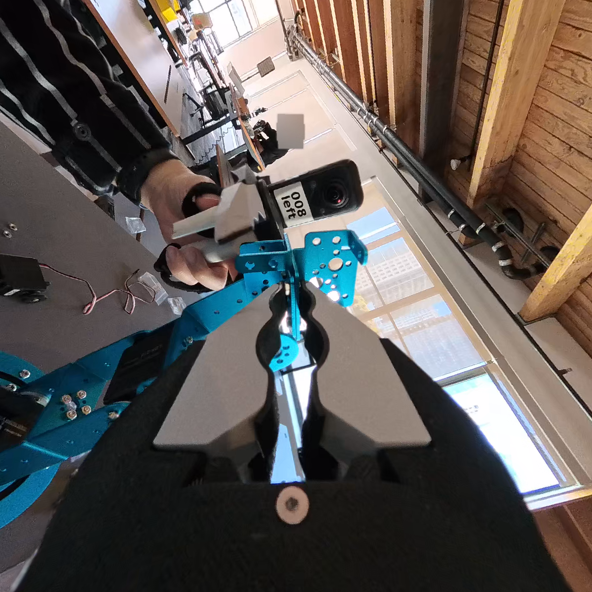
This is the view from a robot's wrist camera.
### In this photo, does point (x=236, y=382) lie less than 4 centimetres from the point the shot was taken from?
No.

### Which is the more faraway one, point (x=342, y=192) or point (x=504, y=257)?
Point (x=504, y=257).

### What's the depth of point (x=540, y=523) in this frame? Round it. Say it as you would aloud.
Two hundred twenty-three centimetres.

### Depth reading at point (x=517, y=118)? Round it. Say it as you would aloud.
Two hundred fifty centimetres.

